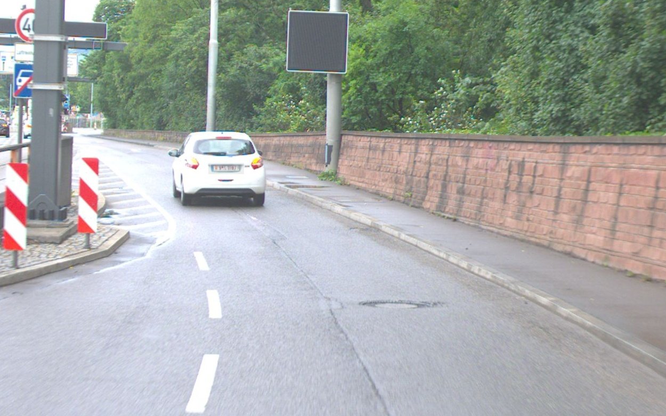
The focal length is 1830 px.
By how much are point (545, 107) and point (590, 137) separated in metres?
2.40

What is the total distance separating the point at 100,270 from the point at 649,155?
24.0ft

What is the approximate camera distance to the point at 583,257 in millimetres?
24118

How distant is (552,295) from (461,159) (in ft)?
42.4

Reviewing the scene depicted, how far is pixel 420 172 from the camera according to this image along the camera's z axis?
36575 mm

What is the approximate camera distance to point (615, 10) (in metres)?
25.8

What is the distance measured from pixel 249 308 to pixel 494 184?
452 inches

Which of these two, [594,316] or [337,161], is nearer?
[594,316]

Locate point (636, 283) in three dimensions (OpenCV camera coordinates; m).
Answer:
(3.59, 0.89, 21.50)

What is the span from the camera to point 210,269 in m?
24.1

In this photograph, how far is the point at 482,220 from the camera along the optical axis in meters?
30.7

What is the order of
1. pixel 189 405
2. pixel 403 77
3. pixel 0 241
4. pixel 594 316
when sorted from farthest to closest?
pixel 403 77 > pixel 0 241 > pixel 594 316 > pixel 189 405

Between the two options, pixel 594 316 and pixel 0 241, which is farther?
pixel 0 241

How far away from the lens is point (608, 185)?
76.5 feet

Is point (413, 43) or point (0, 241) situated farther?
point (413, 43)

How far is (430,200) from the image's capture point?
1390 inches

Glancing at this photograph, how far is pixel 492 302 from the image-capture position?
20.2 meters

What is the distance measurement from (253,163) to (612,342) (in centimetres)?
2072

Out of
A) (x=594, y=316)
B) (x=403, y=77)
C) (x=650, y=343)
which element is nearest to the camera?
(x=650, y=343)

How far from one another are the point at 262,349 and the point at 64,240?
9472 millimetres

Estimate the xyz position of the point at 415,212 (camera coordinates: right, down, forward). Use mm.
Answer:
(1567, 77, 34435)

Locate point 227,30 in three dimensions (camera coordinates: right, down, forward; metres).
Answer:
(-4.56, -7.62, 78.75)

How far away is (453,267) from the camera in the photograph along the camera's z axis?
2466 centimetres
